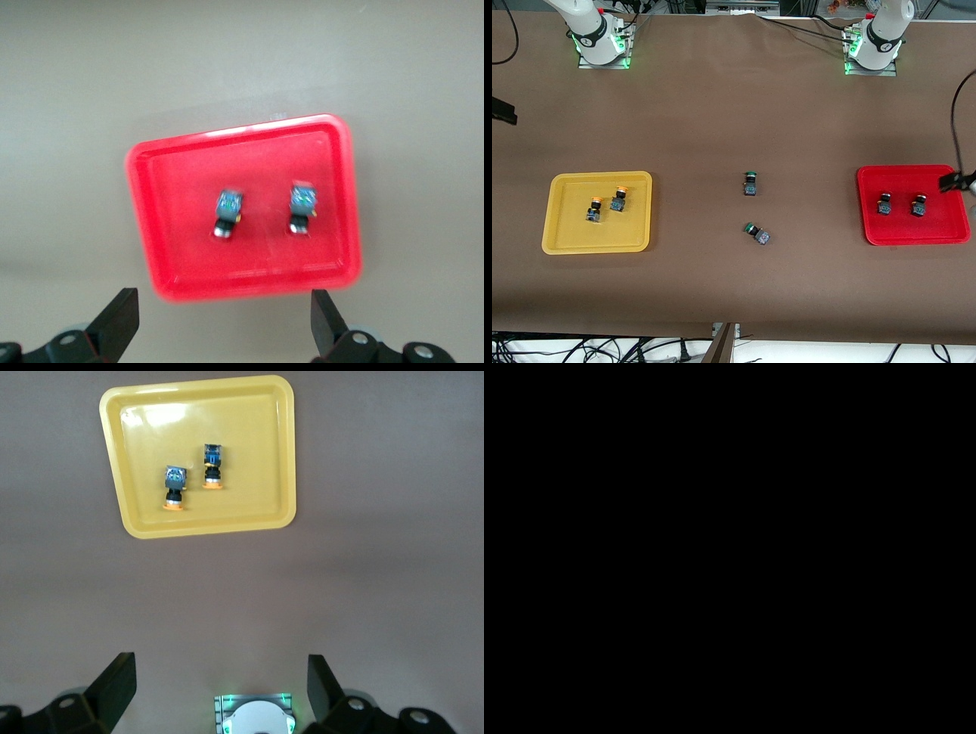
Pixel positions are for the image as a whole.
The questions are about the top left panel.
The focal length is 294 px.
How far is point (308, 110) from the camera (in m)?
0.42
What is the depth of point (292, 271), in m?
0.47
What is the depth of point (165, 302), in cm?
51.0
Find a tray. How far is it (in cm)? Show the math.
Location: (265, 258)
Edges: (138, 225), (356, 198)
Size in pixels = sqrt((356 - 138)^2 + (225 - 198)^2) = 220 px
Physical size ≈ 33.0 cm
Distance from the camera = focal length * physical size / size in pixels = 294 * 33.0 / 220 = 44.1 cm
